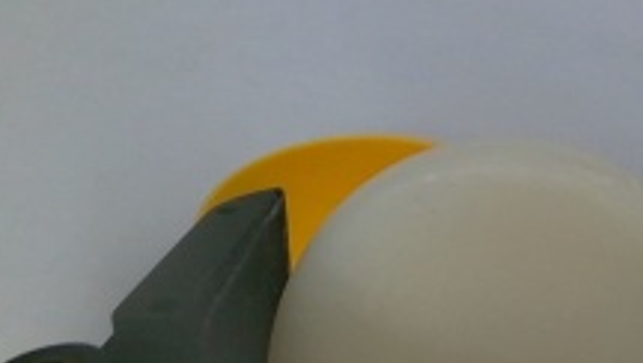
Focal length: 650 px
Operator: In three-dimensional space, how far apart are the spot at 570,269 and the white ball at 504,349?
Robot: Approximately 1.2 centimeters
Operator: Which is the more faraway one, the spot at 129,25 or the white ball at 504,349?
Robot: The spot at 129,25
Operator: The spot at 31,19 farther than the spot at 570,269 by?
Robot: Approximately 24.5 centimeters
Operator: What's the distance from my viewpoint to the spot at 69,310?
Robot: Approximately 23.1 centimeters
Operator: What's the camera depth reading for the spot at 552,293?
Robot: Approximately 7.2 centimeters
